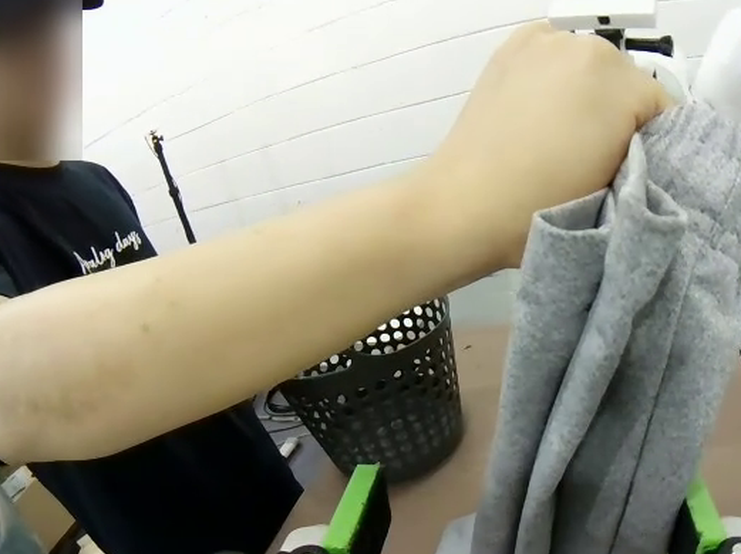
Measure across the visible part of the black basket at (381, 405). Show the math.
Actual span ≈ 19.3 cm
Opposite edges: (322, 446), (456, 368)
Span in the image = √((456 − 322)² + (446 − 368)²) = 155 px
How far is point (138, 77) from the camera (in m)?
2.102
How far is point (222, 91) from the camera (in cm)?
202.7
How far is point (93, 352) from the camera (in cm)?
18.6
